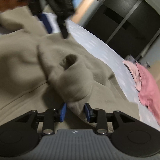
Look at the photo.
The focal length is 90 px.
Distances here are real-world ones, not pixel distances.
**Checking: how far is pixel (43, 142) from pixel (134, 72)? A rough figure will do.**
1.18 metres.

**Checking: how far is pixel (106, 46) from pixel (20, 70)? A rough figure will do.**
1.27 metres.

**Checking: how far is pixel (118, 71) from pixel (13, 29)? A rough figure will do.**
0.75 metres.

**If I'm looking through this camera, how far away is pixel (134, 72)? A rough figure will do.**
0.99 metres.

